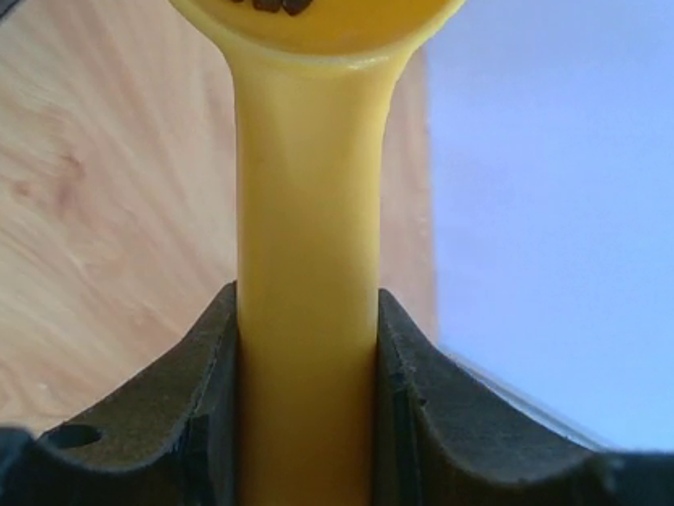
**Question:** As seen in the photo, which lies farther from the camera: the point at (44, 291) or the point at (222, 235)? Answer in a sentence.
**Answer:** Between the point at (44, 291) and the point at (222, 235), the greater distance from the camera belongs to the point at (222, 235).

**Question:** As seen in the photo, which lies farther from the camera: the point at (31, 296) or the point at (540, 146)? Answer in a sentence.
**Answer:** Between the point at (31, 296) and the point at (540, 146), the greater distance from the camera belongs to the point at (540, 146).

**Question:** As seen in the photo, which lies farther from the camera: the point at (427, 414) or the point at (49, 75)? Answer in a sentence.
**Answer:** Between the point at (427, 414) and the point at (49, 75), the greater distance from the camera belongs to the point at (49, 75).

**Question:** Compute the depth of the point at (117, 185) in camera coordinates. A rough figure will do. Answer in a sentence.
**Answer:** The point at (117, 185) sits 27 centimetres from the camera.

**Question:** Give an estimate of the distance between the point at (427, 414) and the point at (44, 291). A rough figure will do. Answer in a sentence.
**Answer:** The segment joining the point at (427, 414) and the point at (44, 291) has a length of 22 centimetres.

**Question:** What is the Euclidean distance between the point at (31, 296) and the point at (222, 235)? A rough figure will do. Answer in a sentence.
**Answer:** The estimated distance from the point at (222, 235) to the point at (31, 296) is 12 centimetres.

**Question:** How far would I have to move to get from the point at (117, 185) to the point at (540, 146) in a straight line? A rough figure will do. Answer in a sentence.
**Answer:** In the real scene, the point at (117, 185) and the point at (540, 146) are separated by 32 centimetres, point to point.

